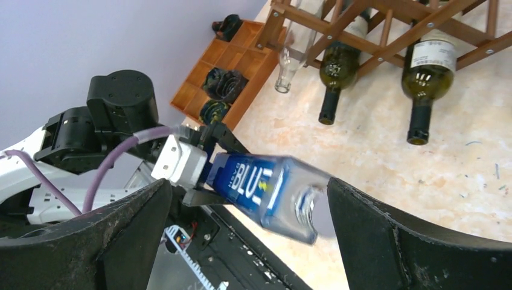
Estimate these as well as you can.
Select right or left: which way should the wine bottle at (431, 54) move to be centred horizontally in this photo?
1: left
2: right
1
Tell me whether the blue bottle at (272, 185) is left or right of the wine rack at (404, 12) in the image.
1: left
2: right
1
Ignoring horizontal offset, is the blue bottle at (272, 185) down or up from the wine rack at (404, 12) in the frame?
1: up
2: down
2
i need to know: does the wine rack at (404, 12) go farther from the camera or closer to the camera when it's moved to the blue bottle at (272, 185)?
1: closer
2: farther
1
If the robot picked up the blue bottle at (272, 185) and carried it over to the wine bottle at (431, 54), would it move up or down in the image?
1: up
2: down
1
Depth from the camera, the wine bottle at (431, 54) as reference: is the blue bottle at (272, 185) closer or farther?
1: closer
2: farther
1
